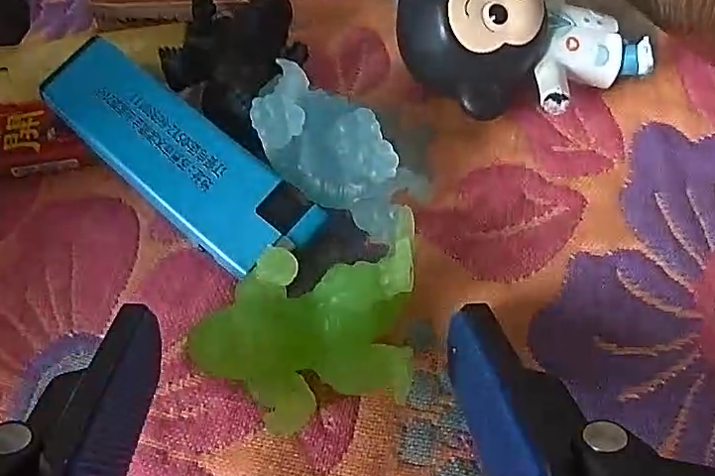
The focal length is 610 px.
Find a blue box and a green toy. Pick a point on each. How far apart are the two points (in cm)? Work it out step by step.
Blue box: at (189, 171), depth ≈ 13.9 cm
Green toy: at (272, 336), depth ≈ 11.5 cm
Difference across the image ≈ 3.7 cm
Depth difference = 13.9 − 11.5 = 2.4 cm
Distance = √(difference across the image² + depth difference²) = √(3.7² + 2.4²) = 4.4 cm
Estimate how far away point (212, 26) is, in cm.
16.6
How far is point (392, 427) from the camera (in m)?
0.11
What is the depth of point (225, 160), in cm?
13.9
